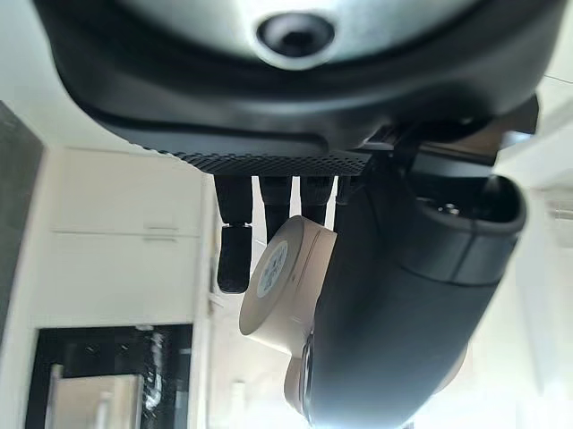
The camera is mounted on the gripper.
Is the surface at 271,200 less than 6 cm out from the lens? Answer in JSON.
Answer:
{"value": false}
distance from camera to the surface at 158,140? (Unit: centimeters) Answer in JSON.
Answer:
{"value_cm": 6.1}
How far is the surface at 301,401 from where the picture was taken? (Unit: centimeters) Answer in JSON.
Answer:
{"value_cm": 9.1}
